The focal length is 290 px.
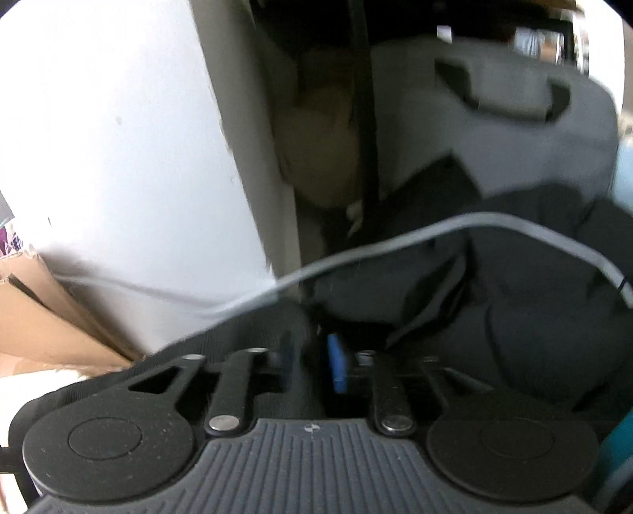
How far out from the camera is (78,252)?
22.4 centimetres

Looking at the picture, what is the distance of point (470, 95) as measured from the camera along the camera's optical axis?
0.890 feet

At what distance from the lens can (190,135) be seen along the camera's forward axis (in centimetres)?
17.1

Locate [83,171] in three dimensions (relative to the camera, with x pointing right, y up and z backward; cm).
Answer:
(-18.9, 8.0, -17.5)

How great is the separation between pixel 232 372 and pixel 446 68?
378 millimetres

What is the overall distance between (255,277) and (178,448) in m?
0.214

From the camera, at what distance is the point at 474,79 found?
26.1 cm

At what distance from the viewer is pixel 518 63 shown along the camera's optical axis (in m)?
0.229

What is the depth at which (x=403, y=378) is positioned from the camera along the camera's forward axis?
2.97 inches

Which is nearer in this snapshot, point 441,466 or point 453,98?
point 441,466

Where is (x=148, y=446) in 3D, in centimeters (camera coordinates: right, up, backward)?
(-3.3, -3.5, -4.4)

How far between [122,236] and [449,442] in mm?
269

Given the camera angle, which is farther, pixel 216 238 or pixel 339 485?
pixel 216 238

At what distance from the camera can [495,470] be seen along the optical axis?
0.037 metres

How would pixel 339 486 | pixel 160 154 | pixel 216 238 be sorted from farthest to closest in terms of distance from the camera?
pixel 216 238, pixel 160 154, pixel 339 486

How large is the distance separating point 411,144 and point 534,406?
333 mm

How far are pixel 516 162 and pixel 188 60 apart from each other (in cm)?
36.1

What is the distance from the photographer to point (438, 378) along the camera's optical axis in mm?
72

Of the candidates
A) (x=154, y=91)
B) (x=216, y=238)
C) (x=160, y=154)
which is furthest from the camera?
(x=216, y=238)

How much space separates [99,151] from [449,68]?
1.228ft

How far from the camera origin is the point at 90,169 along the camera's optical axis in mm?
175

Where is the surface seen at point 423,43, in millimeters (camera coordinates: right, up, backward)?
(132, 277, -263)

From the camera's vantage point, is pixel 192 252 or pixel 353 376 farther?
pixel 192 252
